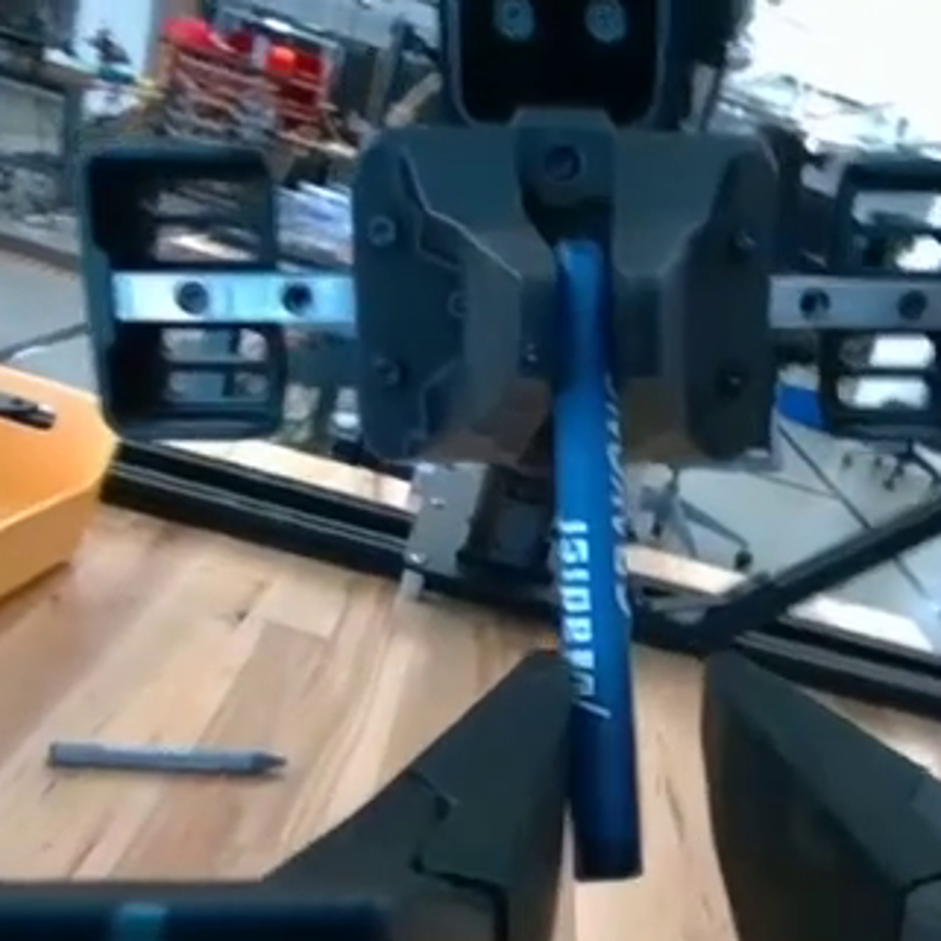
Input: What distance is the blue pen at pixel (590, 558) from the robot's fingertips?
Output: 1.8 cm
